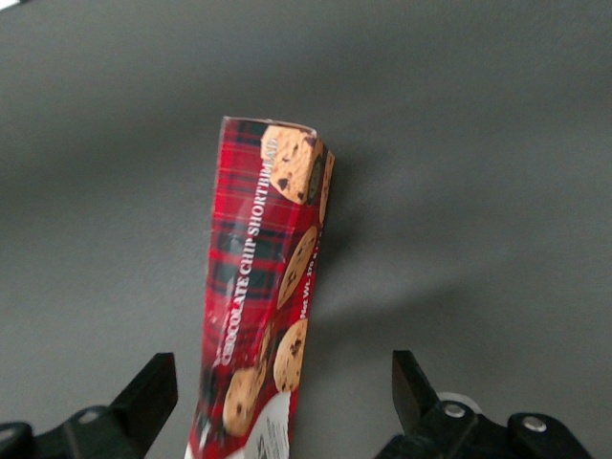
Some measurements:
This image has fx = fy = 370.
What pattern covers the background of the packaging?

The packaging has a red and dark tartan plaid pattern.

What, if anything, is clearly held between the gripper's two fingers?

Nothing clearly held

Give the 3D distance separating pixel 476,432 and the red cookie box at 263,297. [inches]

3.6

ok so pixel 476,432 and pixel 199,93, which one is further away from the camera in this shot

pixel 199,93

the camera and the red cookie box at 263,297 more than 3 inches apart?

yep

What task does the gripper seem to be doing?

Approaching a box to pick it up

